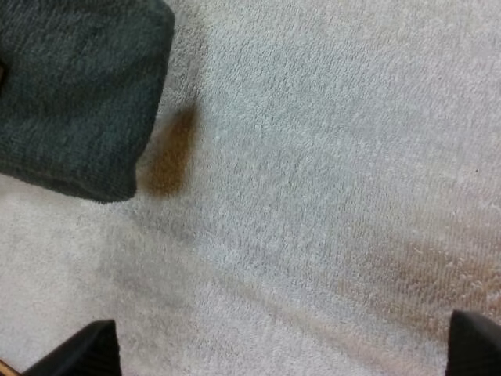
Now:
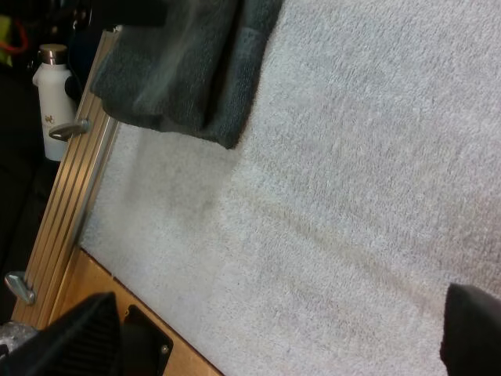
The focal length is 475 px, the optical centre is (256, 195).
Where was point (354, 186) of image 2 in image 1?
[206, 203]
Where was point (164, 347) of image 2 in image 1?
out of view
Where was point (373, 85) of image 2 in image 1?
[219, 105]
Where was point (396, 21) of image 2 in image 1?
[235, 44]
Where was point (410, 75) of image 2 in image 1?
[251, 94]
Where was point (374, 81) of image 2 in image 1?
[219, 101]
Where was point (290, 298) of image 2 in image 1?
[149, 324]
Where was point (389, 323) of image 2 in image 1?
[246, 336]
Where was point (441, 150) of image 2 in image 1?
[282, 163]
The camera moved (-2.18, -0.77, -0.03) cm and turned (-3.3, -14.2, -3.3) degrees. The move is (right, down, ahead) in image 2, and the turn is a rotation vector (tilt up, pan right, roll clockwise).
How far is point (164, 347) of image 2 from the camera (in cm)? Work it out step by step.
Match in image 1: out of view, so can't triangulate
Depth by eye ≈ 51.2 cm
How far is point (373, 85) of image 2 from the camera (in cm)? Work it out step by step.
Match in image 1: (219, 105)
Lens distortion: small
Corrected for the turn = (219, 105) rotated by (3.3, 14.2, 3.3) degrees = (344, 76)
Disparity in x = 344 − 373 = -29 px
Pixels from centre = 344 − 256 = 88 px
Depth = (focal length × move right − pixels from centre × move ahead) / disparity = (475 × (-2.18) − 88 × (-0.03)) / (-29) = (-1035.5 − (-2.64)) / (-29) = -1032.86 / (-29) = 35.6 cm
